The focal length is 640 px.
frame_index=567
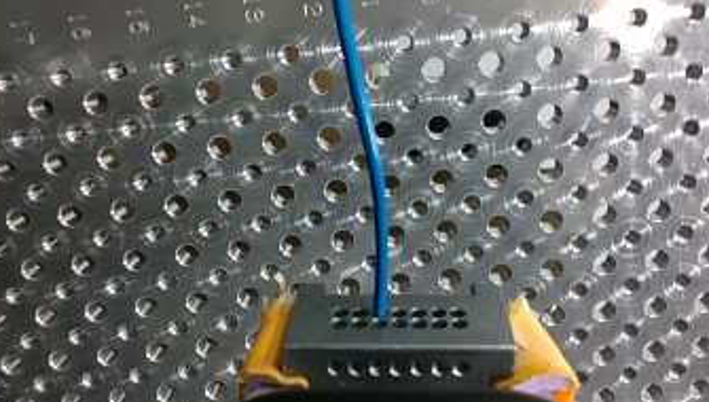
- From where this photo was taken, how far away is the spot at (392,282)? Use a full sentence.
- The estimated depth of the spot at (392,282) from the camera is 10.0 inches.
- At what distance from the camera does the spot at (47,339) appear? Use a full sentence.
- As far as I can tell, the spot at (47,339) is 10.3 inches from the camera.
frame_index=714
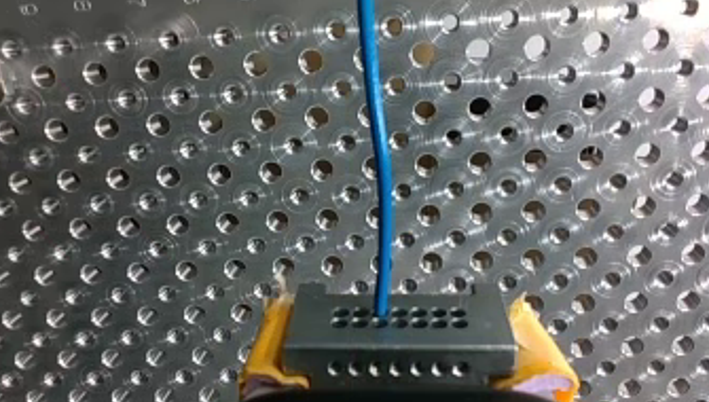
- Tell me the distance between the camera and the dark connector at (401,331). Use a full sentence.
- From the lens, the dark connector at (401,331) is about 4.7 inches away.
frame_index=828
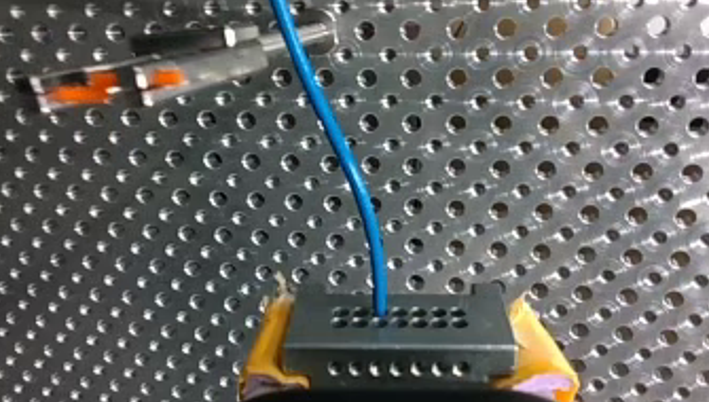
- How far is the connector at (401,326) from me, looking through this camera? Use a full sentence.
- The scene depth at the connector at (401,326) is 4.8 inches.
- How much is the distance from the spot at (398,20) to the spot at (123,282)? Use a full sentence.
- Between the spot at (398,20) and the spot at (123,282), the distance is 8.1 inches.
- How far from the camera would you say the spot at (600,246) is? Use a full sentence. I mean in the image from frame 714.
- The spot at (600,246) is at a depth of 9.5 inches.
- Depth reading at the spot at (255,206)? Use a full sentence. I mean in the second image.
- The z-distance from the camera to the spot at (255,206) is 9.9 inches.
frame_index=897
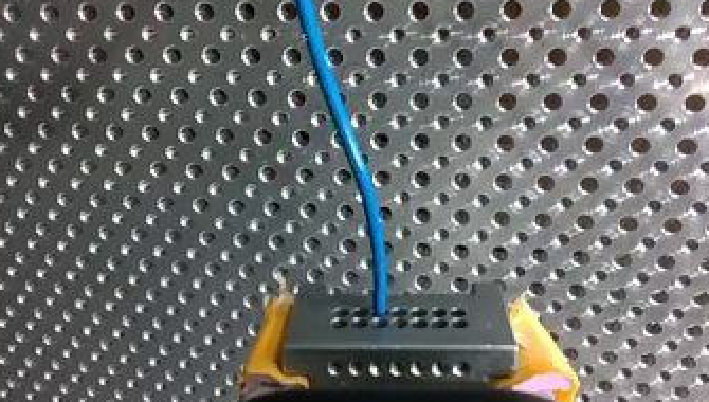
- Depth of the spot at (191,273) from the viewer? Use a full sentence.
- The spot at (191,273) appears at a camera distance of 14.6 inches.
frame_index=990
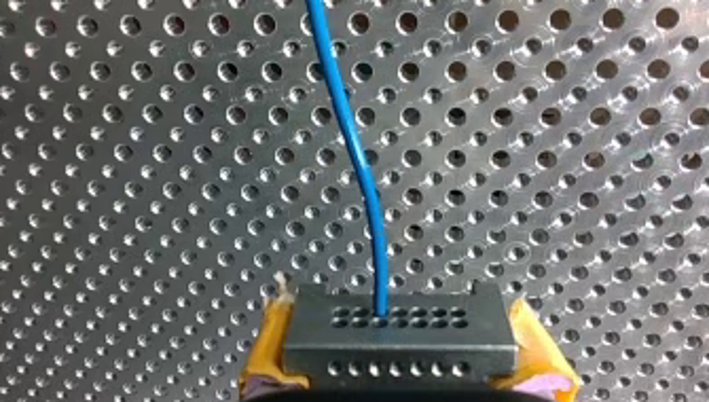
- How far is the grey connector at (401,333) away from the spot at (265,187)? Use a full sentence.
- The distance from the grey connector at (401,333) to the spot at (265,187) is 8.0 inches.
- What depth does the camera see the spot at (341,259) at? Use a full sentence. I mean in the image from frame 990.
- Seen from the camera, the spot at (341,259) lies at a depth of 13.0 inches.
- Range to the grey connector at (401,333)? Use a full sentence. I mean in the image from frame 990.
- The distance between the lens and the grey connector at (401,333) is 4.7 inches.
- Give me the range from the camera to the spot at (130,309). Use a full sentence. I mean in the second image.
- The camera's distance to the spot at (130,309) comes out to 10.7 inches.
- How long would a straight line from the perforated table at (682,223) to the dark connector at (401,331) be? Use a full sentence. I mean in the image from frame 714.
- Between the perforated table at (682,223) and the dark connector at (401,331), the distance is 6.5 inches.
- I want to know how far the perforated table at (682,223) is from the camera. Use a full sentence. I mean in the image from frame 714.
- The perforated table at (682,223) is at a depth of 9.2 inches.
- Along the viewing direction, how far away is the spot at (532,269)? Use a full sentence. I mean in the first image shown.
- The camera is separated from the spot at (532,269) by 9.6 inches.
